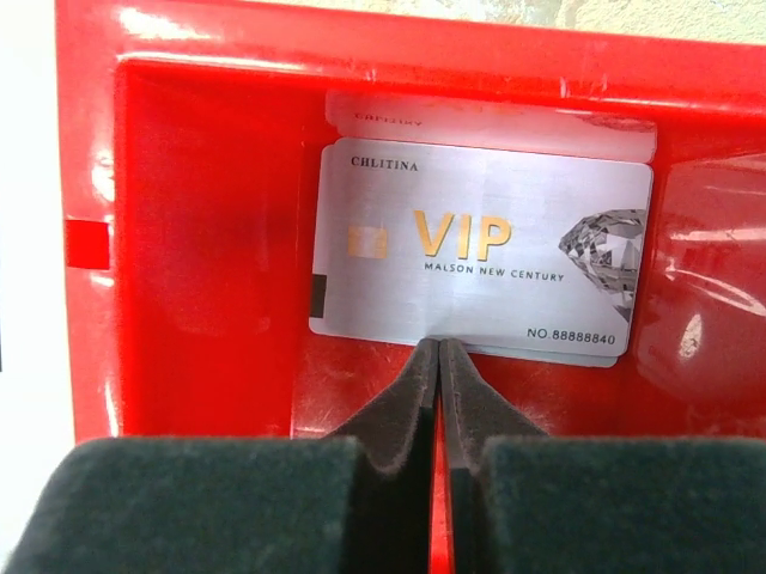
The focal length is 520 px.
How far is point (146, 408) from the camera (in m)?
0.087
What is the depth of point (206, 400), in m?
0.105
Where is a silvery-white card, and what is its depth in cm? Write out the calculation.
Pixel: (478, 242)
Edge pixels: (315, 234), (638, 267)
Apparent size = sqrt((638 - 315)**2 + (267 - 234)**2) = 325 px
Physical size ~ 8.9 cm
Depth = focal length * physical size / apparent size = 520 * 8.9 / 325 = 14.2 cm
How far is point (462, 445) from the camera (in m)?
0.074
